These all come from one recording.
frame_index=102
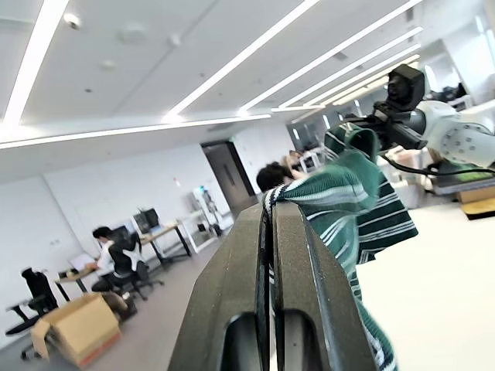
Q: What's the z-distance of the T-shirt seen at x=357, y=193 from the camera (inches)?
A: 4.9 inches
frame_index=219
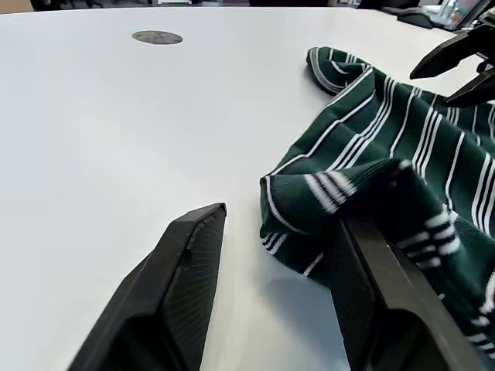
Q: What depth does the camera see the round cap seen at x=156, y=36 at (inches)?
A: 11.5 inches
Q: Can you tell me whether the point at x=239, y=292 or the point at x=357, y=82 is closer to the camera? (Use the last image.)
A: The point at x=239, y=292
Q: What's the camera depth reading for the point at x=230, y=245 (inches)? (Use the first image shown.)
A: 2.7 inches
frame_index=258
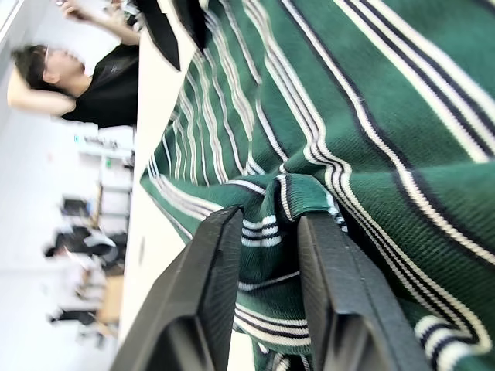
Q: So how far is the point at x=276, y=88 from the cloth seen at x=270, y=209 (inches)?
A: 2.6 inches
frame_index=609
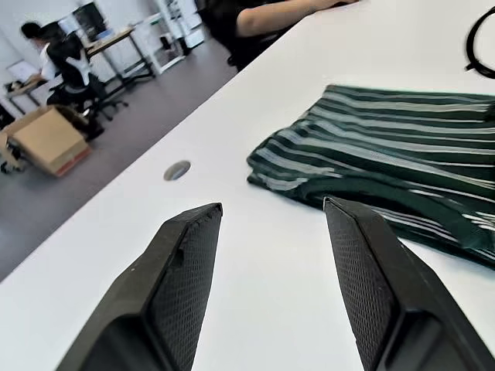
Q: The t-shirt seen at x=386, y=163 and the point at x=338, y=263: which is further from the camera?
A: The t-shirt seen at x=386, y=163
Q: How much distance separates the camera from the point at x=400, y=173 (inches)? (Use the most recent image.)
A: 9.5 inches
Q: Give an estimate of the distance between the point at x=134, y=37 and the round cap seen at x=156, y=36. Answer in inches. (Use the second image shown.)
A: 1.0 inches
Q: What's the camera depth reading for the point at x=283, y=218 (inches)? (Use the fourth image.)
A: 10.3 inches
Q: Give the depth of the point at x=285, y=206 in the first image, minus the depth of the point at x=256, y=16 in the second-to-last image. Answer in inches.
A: -2.7 inches
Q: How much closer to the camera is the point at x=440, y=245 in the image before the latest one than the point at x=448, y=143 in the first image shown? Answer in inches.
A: 10.6 inches
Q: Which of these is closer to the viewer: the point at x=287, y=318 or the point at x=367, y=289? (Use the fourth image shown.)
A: The point at x=367, y=289
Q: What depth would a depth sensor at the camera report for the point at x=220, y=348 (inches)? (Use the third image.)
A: 2.5 inches
